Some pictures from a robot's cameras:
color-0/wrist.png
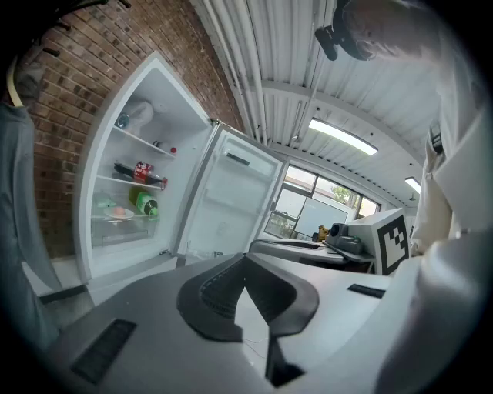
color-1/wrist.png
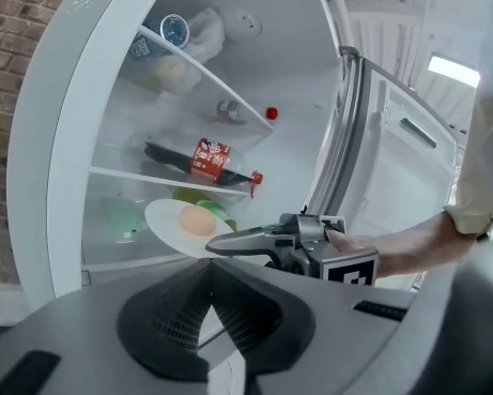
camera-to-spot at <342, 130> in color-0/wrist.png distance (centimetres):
126
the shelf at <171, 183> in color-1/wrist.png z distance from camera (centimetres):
26
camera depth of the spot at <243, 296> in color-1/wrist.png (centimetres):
8
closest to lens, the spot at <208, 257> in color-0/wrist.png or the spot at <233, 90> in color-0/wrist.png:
spot at <208, 257> in color-0/wrist.png
